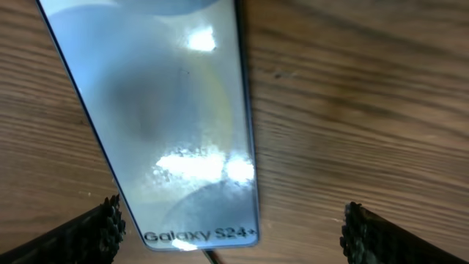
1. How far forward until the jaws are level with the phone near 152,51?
29 millimeters
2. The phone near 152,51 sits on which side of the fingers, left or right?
left
